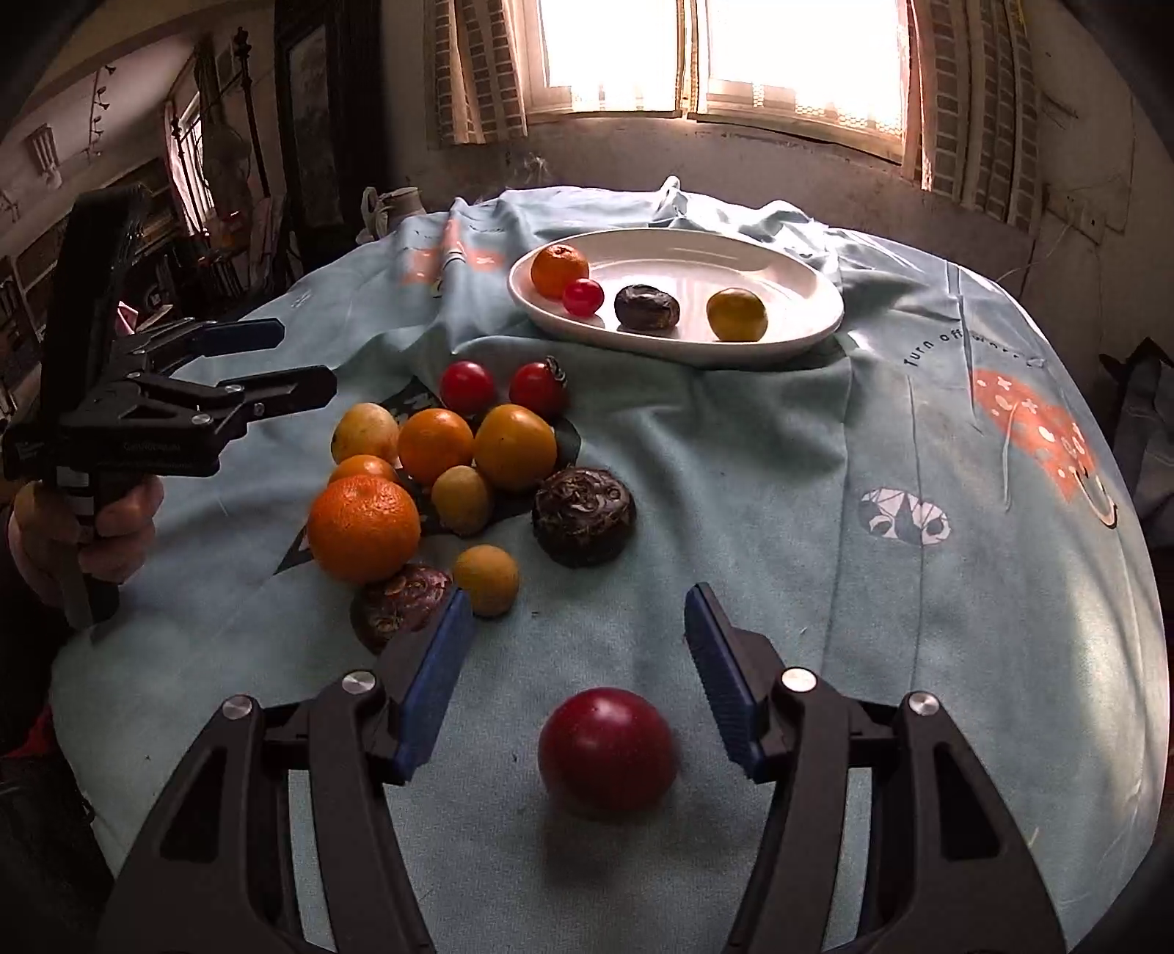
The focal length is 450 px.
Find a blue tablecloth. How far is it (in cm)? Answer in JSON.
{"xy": [844, 588], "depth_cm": 15.5}
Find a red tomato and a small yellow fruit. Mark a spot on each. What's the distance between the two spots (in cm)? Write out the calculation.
Red tomato: at (607, 751), depth ≈ 9.8 cm
Small yellow fruit: at (486, 578), depth ≈ 15.6 cm
Gap in the image plane ≈ 5.2 cm
Depth gap = 15.6 - 9.8 = 5.8 cm
Distance = sqrt(gap in the image plane^2 + depth gap^2) = sqrt(5.2^2 + 5.8^2) = 7.8 cm
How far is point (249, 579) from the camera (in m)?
0.177
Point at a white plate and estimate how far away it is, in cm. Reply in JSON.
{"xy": [800, 276], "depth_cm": 32.8}
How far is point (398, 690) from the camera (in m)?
0.073
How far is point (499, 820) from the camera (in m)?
0.110
